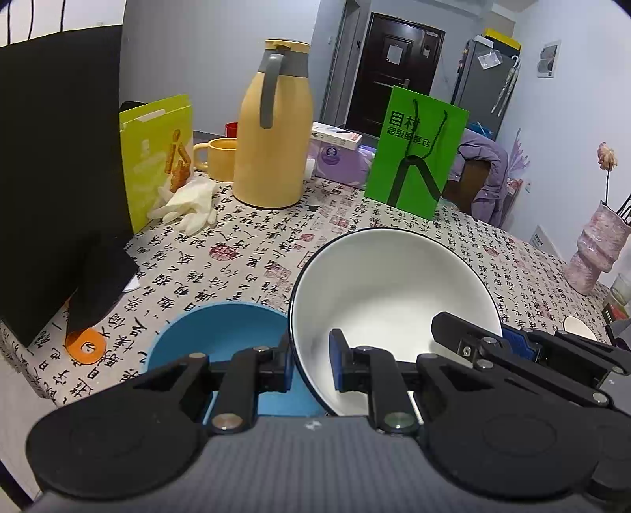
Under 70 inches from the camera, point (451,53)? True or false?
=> False
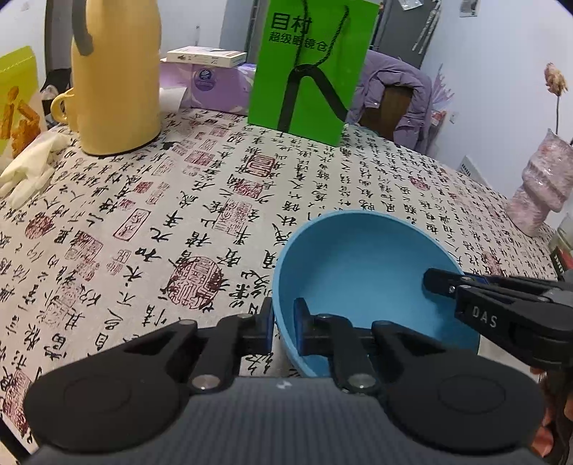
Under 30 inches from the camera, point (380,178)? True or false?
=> True
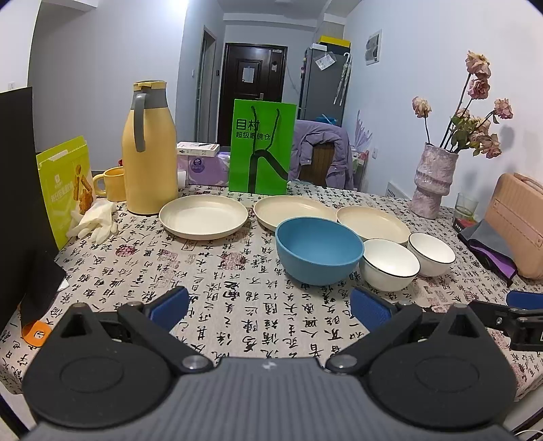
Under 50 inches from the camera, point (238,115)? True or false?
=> True
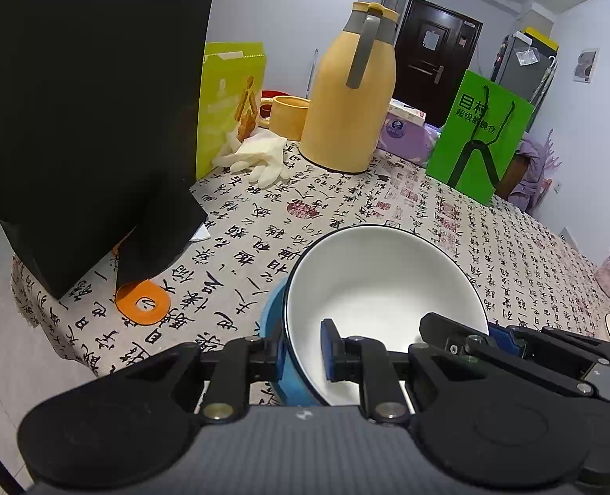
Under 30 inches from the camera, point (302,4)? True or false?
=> False
